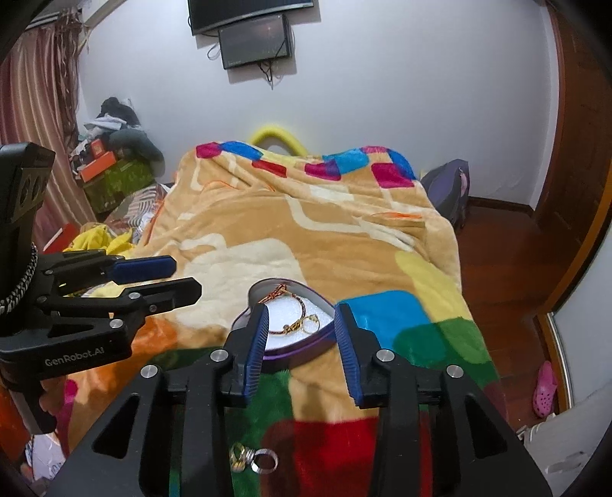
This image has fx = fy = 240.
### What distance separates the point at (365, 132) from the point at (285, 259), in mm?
Best guess: 1209 millimetres.

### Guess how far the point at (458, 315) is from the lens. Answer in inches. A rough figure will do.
9 inches.

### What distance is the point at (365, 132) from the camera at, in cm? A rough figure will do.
121 centimetres, roughly.

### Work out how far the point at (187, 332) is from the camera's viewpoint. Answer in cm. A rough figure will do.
That's 24 centimetres.

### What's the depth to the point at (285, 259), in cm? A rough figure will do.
Roughly 32 centimetres.

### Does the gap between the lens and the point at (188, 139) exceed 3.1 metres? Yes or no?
no

